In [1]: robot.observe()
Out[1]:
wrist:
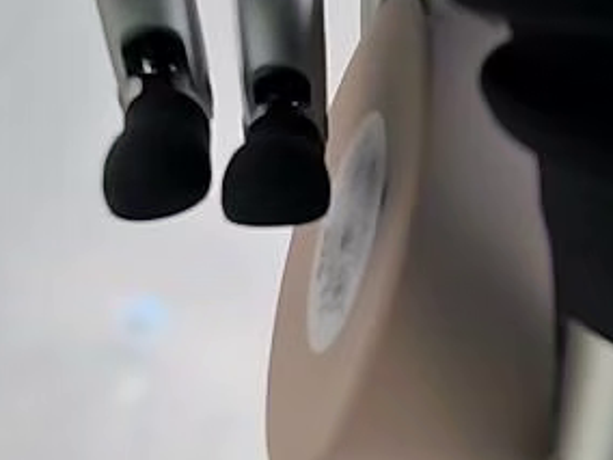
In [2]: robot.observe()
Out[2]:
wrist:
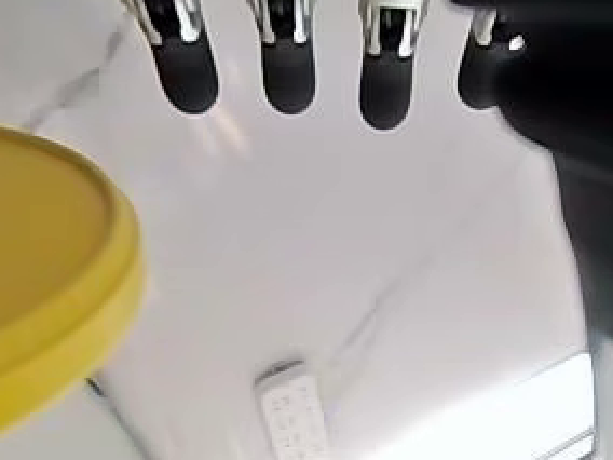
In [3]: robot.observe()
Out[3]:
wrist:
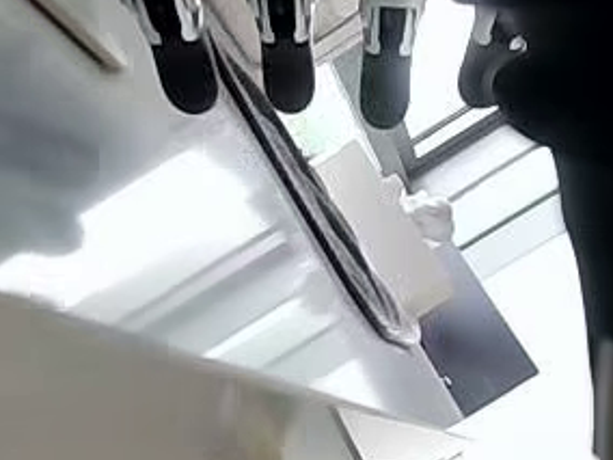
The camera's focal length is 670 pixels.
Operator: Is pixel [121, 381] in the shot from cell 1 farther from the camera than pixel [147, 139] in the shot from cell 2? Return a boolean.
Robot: true
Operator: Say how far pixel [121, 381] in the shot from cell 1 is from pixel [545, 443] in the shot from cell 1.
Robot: about 77.5 cm
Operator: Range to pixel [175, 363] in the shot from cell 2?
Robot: about 76.7 cm
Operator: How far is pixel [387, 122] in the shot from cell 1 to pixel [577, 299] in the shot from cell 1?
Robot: about 4.5 cm
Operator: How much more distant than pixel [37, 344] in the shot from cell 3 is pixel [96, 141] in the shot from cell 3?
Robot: about 3.8 cm
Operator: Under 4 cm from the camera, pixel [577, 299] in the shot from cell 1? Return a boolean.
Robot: false
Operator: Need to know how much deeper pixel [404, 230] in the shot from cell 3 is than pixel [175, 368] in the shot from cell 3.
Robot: about 90.2 cm
